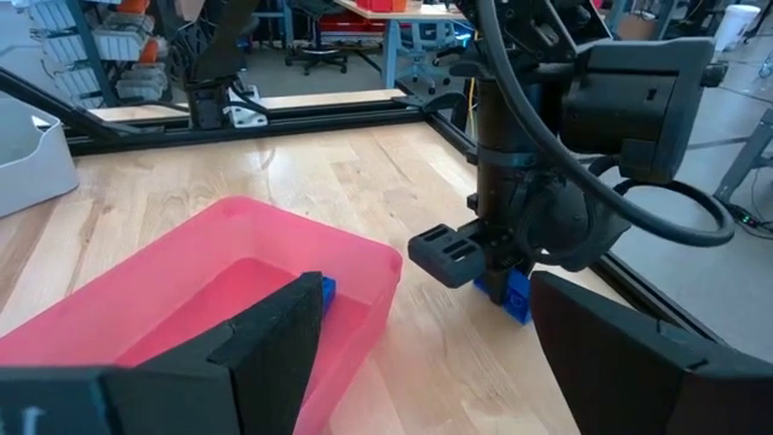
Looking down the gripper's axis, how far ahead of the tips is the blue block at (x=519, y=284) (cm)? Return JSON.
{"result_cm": 20.2}
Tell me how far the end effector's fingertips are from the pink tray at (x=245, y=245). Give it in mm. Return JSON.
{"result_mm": 313}
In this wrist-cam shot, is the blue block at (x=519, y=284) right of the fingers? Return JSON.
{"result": true}
